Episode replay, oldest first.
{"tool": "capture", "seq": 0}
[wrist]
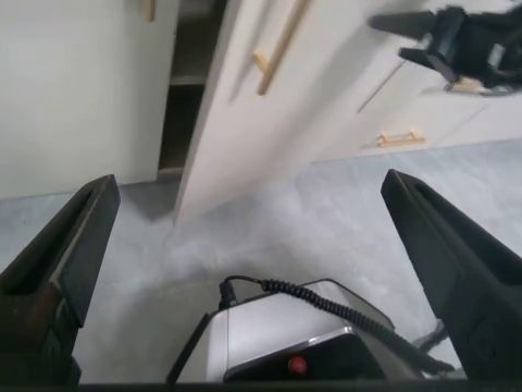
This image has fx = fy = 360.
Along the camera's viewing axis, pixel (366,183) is 111.2 centimeters out.
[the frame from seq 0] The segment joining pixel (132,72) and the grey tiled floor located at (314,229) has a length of 65.9 centimeters.
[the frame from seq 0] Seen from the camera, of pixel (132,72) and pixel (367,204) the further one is pixel (367,204).
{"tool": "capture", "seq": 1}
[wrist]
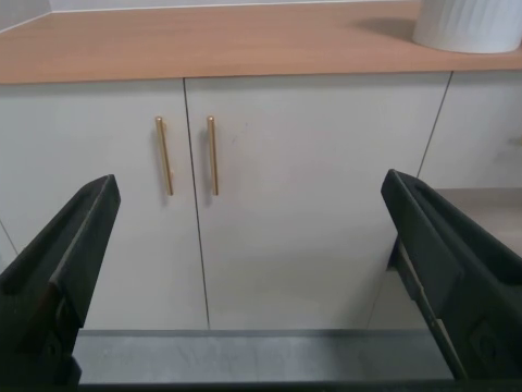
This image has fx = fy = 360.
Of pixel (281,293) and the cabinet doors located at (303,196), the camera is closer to the cabinet doors located at (303,196).
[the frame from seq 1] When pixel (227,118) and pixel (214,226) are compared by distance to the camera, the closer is pixel (227,118).
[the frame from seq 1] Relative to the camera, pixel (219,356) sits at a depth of 95.6 centimeters.
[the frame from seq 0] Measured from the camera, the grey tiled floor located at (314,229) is 99.0 centimeters away.
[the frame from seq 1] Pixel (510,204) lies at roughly 81.5 centimeters from the camera.
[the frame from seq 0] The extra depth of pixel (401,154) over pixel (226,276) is 35.0 centimeters.
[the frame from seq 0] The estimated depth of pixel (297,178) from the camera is 103.5 centimeters.
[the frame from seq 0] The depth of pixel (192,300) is 81.1 centimeters.
